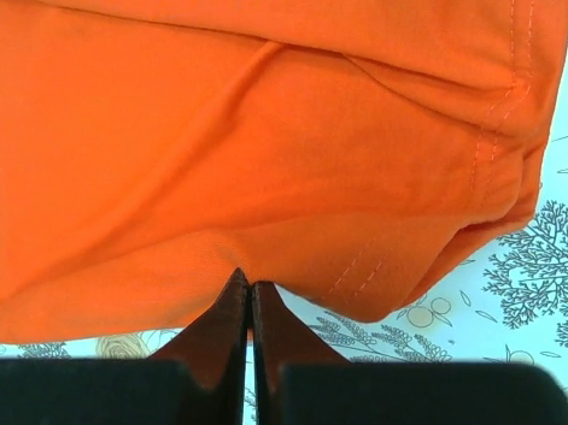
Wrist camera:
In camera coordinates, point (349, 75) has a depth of 204 millimetres.
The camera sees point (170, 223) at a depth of 246 millimetres.
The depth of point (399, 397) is 33 millimetres.
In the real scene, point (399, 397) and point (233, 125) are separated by 201 millimetres, point to point.
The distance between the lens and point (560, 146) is 194 millimetres.
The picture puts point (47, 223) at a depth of 272 millimetres.
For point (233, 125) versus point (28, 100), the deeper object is point (28, 100).
